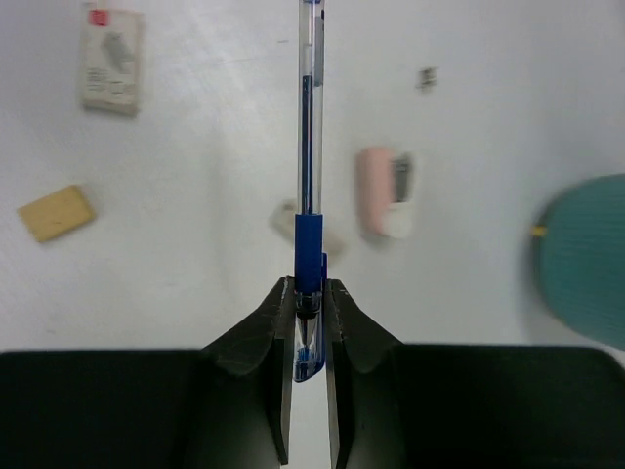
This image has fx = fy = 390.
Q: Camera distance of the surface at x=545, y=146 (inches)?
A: about 13.3 in
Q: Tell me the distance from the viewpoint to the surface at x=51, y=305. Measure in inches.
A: about 8.9 in
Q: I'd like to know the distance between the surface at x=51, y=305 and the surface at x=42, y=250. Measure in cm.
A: about 3.3 cm
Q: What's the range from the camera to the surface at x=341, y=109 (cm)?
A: about 27.6 cm
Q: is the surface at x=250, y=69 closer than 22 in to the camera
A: yes
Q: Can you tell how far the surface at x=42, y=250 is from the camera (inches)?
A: about 8.8 in
